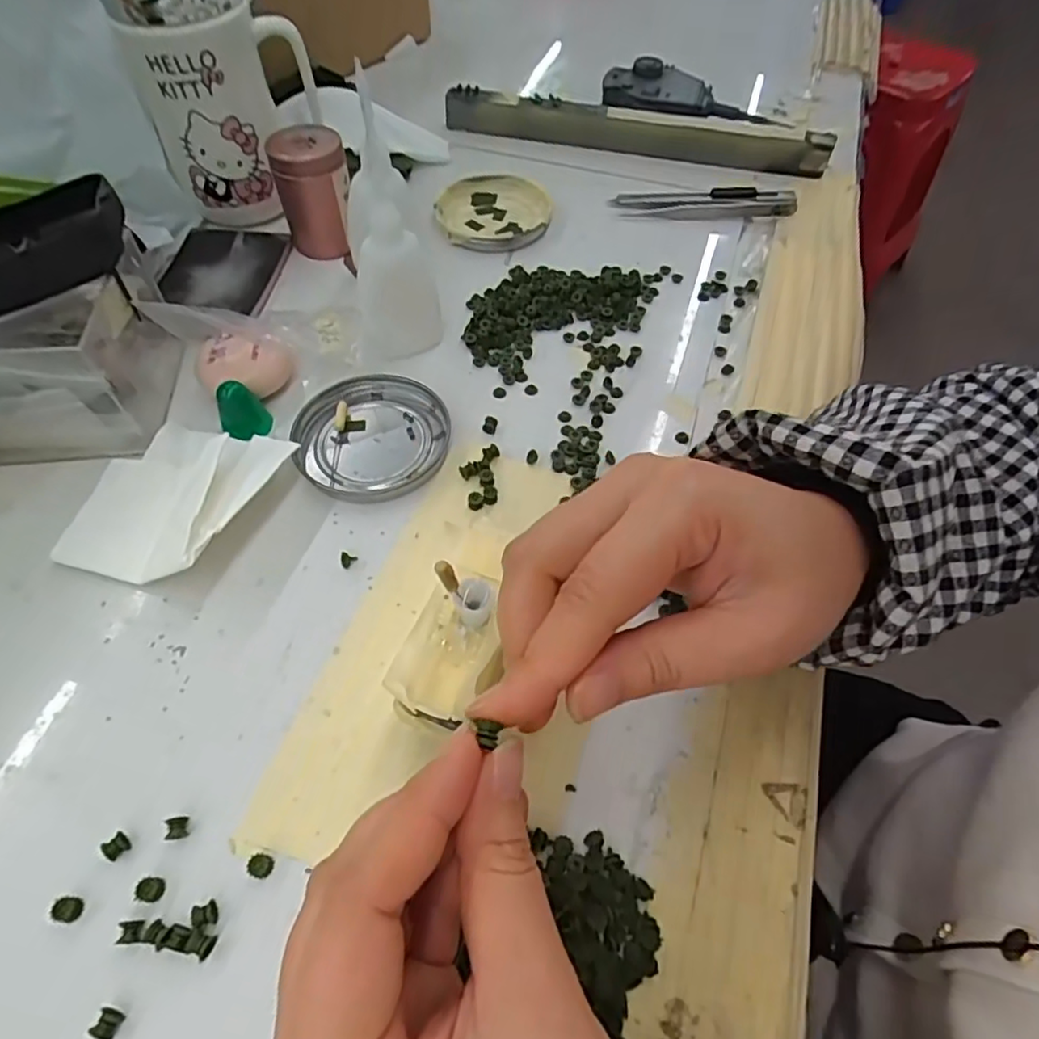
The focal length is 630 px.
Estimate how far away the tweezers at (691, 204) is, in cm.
44.8
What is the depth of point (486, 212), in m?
0.44
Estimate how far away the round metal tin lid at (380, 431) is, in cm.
32.2
